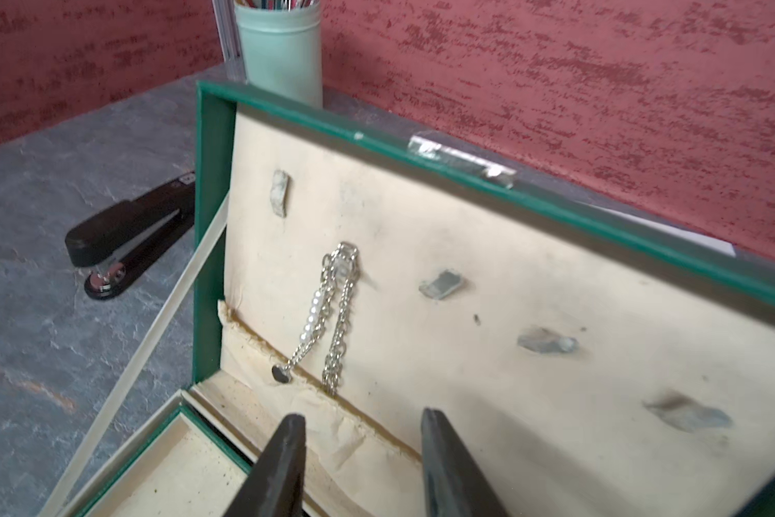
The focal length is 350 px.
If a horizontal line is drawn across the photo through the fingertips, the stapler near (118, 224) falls above it.
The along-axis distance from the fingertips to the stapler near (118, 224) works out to 21 centimeters.
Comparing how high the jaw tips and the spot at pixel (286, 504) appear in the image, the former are higher.
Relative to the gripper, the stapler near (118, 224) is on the left.
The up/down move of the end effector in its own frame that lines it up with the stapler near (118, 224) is 4 centimeters down.
